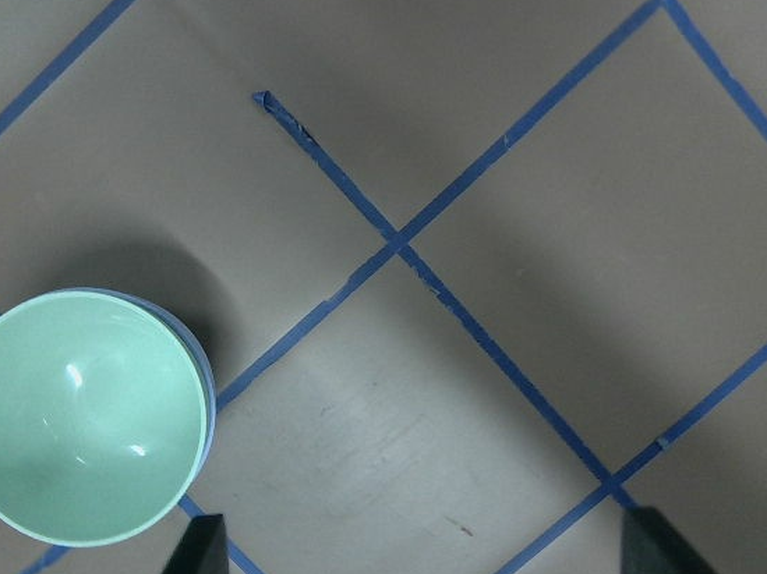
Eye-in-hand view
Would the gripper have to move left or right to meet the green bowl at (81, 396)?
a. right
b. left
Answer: b
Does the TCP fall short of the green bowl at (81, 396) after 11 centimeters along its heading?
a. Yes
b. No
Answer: a
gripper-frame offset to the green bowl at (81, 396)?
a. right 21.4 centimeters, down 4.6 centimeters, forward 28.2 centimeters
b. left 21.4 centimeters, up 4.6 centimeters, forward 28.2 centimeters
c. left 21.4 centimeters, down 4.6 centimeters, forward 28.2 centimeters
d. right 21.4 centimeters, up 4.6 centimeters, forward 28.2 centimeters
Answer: c
